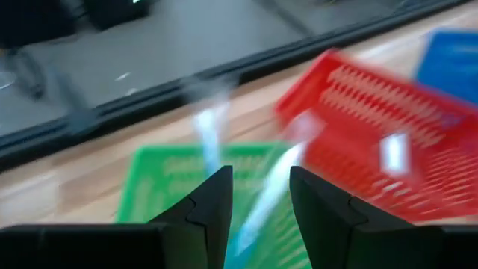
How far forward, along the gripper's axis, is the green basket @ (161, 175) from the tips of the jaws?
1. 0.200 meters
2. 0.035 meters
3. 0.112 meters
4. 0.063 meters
4
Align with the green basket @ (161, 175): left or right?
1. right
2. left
2
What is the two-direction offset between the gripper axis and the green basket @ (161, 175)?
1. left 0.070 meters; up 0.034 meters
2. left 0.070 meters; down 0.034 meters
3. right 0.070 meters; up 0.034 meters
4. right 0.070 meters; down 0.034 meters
2
